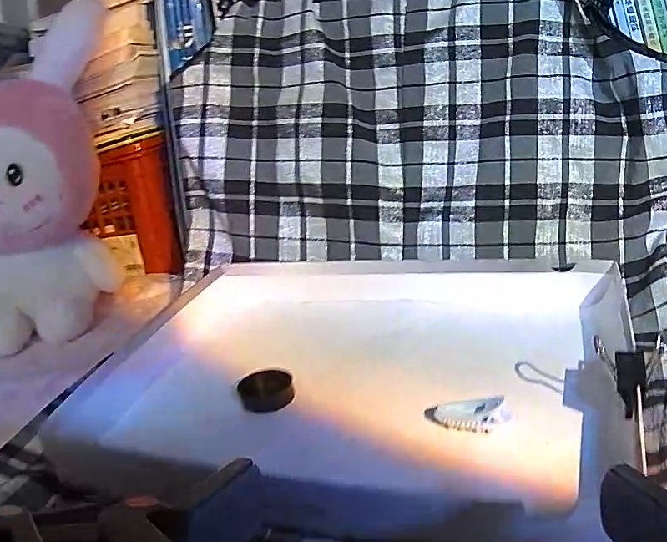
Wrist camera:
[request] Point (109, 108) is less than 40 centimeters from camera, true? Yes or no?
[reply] no
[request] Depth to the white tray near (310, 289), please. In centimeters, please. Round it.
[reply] About 47 centimeters from the camera.
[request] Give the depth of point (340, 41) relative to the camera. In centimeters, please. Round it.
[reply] 48 centimeters or so.
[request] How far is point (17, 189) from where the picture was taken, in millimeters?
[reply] It's about 464 millimeters away.
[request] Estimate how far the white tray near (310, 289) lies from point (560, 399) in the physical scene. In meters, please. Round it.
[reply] Roughly 0.22 meters in a straight line.
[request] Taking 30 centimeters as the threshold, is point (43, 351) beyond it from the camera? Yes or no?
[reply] yes
